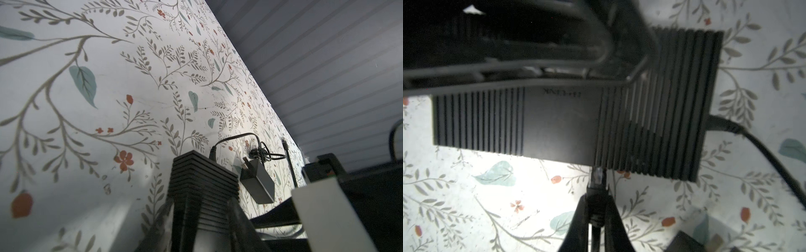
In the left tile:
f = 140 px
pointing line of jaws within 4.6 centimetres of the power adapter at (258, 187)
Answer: no
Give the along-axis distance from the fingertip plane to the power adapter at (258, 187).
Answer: 74 millimetres
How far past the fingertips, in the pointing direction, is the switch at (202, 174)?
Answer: 24 millimetres
